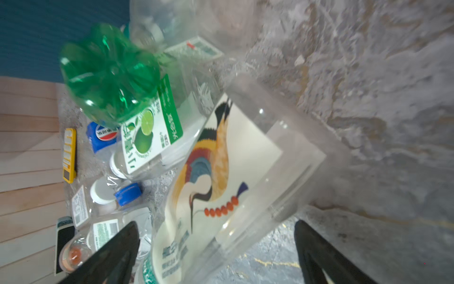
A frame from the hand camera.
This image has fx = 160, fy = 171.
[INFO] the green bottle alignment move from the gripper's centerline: Left 69 millimeters and up 78 millimeters
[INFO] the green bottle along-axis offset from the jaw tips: 53 millimeters
